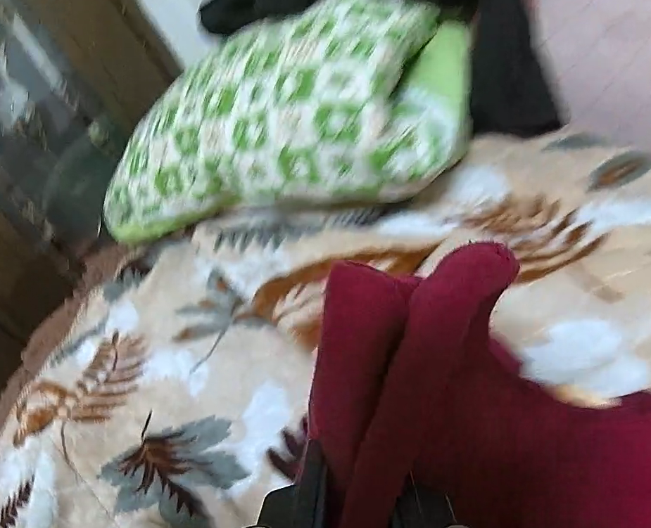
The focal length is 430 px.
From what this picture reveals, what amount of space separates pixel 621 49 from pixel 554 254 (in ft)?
0.656

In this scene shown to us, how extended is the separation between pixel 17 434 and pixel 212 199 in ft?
1.345

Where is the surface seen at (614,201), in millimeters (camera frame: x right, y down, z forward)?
(237, -63, 304)

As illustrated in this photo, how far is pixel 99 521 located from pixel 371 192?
1.219 ft

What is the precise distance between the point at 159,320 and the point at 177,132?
8.45 inches

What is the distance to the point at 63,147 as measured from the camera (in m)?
0.869

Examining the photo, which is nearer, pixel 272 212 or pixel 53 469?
pixel 53 469

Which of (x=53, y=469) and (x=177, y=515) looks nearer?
(x=177, y=515)

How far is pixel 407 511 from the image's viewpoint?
80 mm

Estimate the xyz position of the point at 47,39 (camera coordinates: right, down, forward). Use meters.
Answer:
(-0.647, -0.565, 0.774)

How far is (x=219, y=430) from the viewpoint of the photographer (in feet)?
1.013

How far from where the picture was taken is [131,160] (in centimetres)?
51.2

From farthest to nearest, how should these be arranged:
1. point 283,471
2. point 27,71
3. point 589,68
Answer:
1. point 27,71
2. point 589,68
3. point 283,471

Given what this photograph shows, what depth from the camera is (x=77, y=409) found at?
1.205 feet

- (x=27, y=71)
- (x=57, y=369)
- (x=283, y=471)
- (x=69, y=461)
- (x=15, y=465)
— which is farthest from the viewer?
(x=27, y=71)

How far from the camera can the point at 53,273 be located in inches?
35.42

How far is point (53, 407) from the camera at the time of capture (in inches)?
17.37

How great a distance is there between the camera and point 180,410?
0.347 meters

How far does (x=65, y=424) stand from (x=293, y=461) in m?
0.251

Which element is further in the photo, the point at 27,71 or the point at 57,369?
the point at 27,71

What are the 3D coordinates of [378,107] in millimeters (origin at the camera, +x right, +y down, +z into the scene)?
(41, -129, 336)

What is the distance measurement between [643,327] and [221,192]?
418mm

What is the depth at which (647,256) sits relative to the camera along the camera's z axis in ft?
0.747
